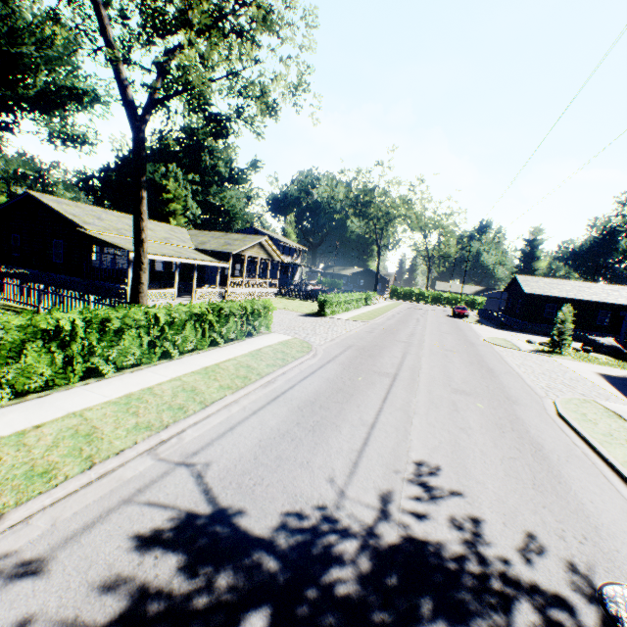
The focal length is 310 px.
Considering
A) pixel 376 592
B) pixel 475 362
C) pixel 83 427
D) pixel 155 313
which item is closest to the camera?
pixel 376 592

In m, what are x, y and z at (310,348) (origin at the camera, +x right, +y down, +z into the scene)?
(-0.16, 1.60, 14.45)

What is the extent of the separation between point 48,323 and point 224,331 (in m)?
6.20

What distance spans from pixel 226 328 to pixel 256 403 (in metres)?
5.73

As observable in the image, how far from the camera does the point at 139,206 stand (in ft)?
42.7

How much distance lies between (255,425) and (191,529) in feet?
9.64

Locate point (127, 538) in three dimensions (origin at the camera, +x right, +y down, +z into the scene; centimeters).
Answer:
(-230, 278, 388)

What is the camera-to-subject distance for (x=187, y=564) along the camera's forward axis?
11.9ft

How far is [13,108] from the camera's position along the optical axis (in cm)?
3706

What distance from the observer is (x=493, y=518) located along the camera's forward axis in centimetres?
503

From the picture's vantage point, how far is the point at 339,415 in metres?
8.04

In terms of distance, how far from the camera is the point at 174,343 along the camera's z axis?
34.9ft

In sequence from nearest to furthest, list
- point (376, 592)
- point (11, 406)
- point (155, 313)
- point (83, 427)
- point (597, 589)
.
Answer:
point (376, 592) < point (597, 589) < point (83, 427) < point (11, 406) < point (155, 313)

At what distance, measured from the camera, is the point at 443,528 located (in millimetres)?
4688

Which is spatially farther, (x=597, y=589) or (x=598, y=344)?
(x=598, y=344)

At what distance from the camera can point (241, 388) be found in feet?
28.7

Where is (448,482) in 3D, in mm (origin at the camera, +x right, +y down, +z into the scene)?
(2504, 3142, 5828)

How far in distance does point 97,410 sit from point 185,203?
54.0 metres

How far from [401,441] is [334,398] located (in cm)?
250

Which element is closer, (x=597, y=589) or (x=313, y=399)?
(x=597, y=589)

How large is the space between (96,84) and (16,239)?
79.4 ft

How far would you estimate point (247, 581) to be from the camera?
3.53 metres

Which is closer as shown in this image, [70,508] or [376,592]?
[376,592]
